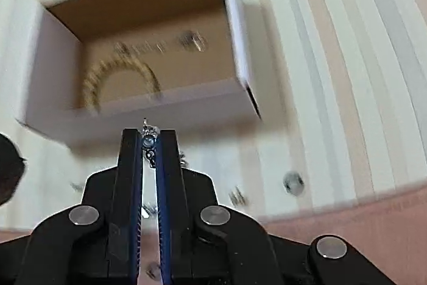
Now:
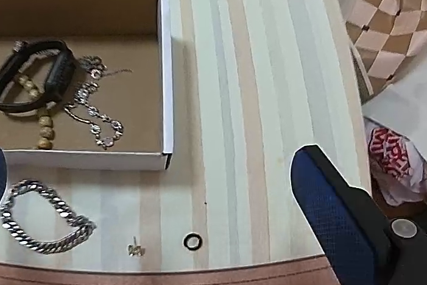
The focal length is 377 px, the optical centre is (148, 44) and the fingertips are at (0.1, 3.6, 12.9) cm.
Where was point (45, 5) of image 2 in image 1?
out of view
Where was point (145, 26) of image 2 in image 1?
out of view
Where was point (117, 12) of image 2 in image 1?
out of view
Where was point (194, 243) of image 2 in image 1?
[296, 187]
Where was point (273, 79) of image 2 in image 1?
[348, 19]
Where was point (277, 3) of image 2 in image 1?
out of view
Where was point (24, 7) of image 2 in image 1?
[112, 3]
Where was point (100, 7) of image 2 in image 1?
out of view
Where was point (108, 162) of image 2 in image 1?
[200, 113]
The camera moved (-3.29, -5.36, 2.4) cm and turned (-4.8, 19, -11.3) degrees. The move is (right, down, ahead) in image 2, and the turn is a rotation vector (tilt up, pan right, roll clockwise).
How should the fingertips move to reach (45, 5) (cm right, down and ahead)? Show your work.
Match in image 1: out of view, so can't triangulate
Depth by eye: about 28.4 cm
Right of the camera: about -8.0 cm
Down from the camera: about -3.0 cm
Offset = (right, down, depth) - fingertips = (-8.0, -3.0, 28.4) - (0.1, 3.6, 12.9) = (-8.1, -6.6, 15.5) cm
Between the fingers? no
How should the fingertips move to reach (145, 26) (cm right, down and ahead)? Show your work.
Match in image 1: out of view, so can't triangulate
Depth by eye: about 31.1 cm
Right of the camera = (x - centre x) * depth / focal length = (145 - 148) * 31.1 / 377 = -0.2 cm
Down from the camera = (y - centre y) * depth / focal length = (26 - 44) * 31.1 / 377 = -1.5 cm
Offset = (right, down, depth) - fingertips = (-0.2, -1.5, 31.1) - (0.1, 3.6, 12.9) = (-0.3, -5.1, 18.2) cm
Between the fingers? no
